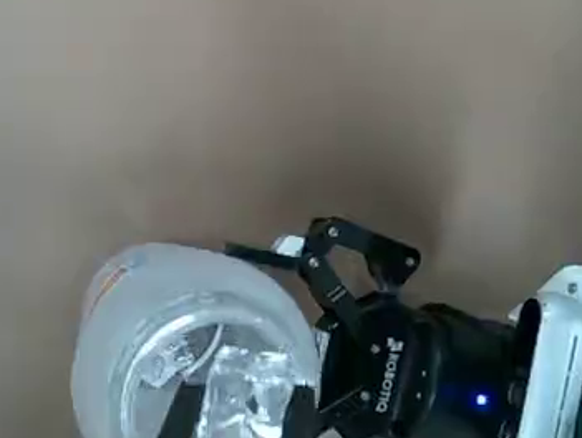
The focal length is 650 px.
(1) Compared with the surface at (445, 37), is the surface at (514, 350) closer to the camera? Return JSON.
Solution: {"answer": true}
(2) Please determine whether the surface at (189, 85) is closer to the camera than the point at (118, 377). Return JSON.
Solution: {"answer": false}
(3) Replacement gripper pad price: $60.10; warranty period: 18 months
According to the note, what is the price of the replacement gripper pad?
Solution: The replacement gripper pad costs $60.10.
(4) Distance of the surface at (115, 58) from the lens? In mm, please. Return JSON.
Solution: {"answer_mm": 415}
(5) which is nearer, the surface at (239, 345) or the surface at (501, 327)
Return JSON.
Solution: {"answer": "surface at (239, 345)"}
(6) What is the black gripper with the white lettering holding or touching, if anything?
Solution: It appears to be holding the whitish, translucent container.
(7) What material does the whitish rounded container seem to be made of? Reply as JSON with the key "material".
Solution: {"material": "plastic"}
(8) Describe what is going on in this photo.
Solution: A black robotic gripper attached to a robot arm is at a whitish, translucent rounded container near the bottom of the view. Clear, shiny pieces that look like ice can be seen at the container's opening, between two dark fingertips at the bottom edge. The background is a plain brownish surface.
